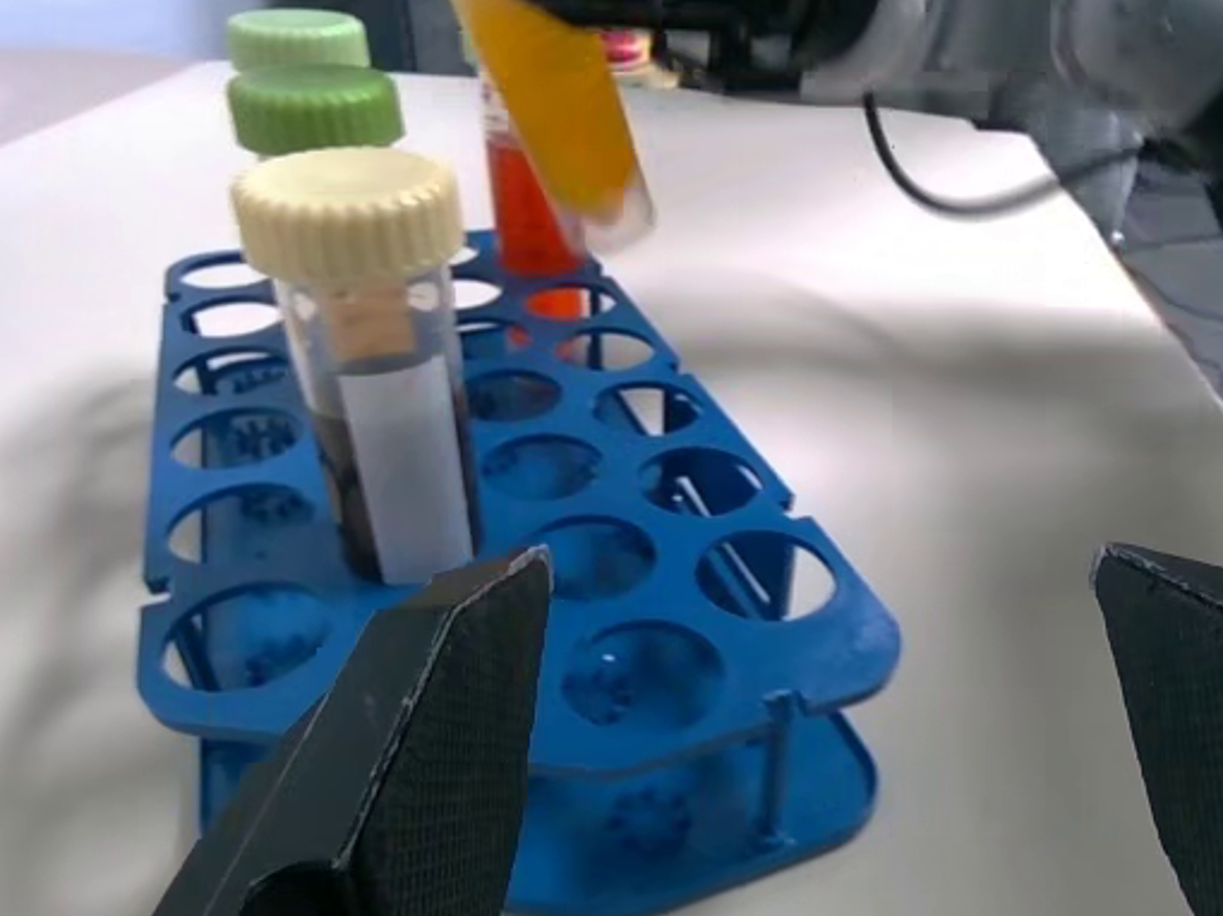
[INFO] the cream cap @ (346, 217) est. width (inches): 1.3
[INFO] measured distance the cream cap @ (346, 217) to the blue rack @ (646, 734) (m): 0.094
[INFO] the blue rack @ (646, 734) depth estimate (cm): 15.7
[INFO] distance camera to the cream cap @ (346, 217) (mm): 142
